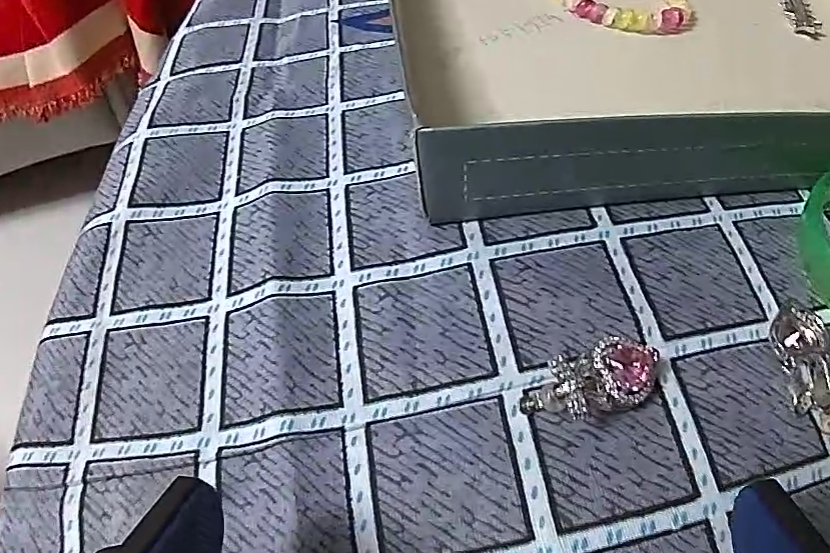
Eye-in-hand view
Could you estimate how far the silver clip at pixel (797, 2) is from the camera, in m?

~0.272 m

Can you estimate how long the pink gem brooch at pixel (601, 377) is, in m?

~0.032 m

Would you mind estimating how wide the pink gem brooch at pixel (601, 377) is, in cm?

~1.6 cm

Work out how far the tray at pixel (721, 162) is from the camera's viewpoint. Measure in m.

~0.176 m

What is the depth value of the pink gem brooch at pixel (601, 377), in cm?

~14.7 cm

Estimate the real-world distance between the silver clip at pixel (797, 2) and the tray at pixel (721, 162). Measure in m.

~0.182 m

